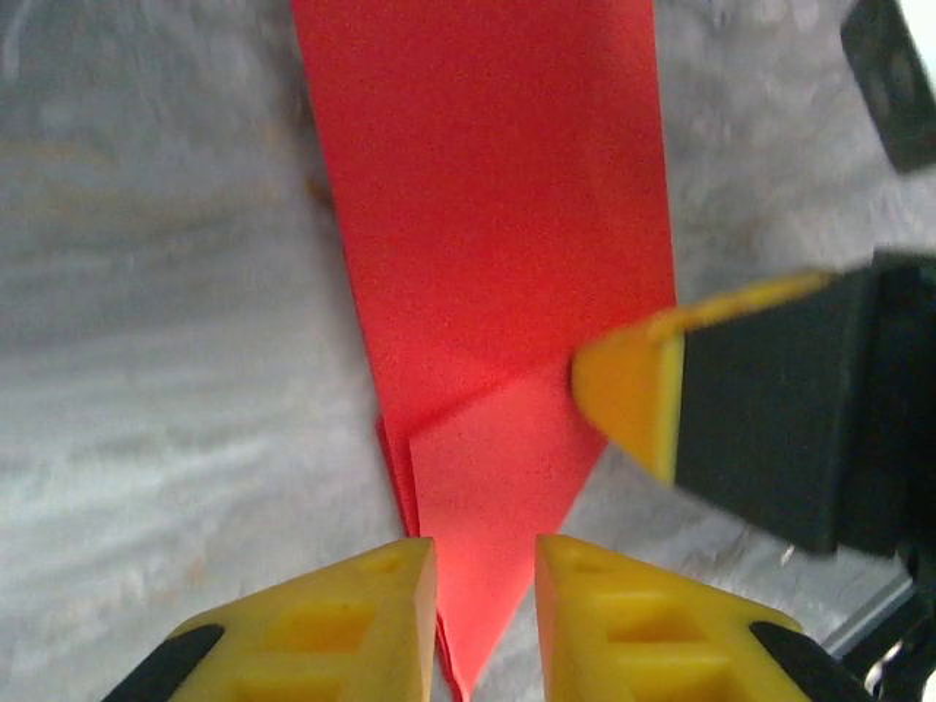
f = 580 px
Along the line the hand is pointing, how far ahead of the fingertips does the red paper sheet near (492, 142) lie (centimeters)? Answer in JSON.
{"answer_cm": 7.6}
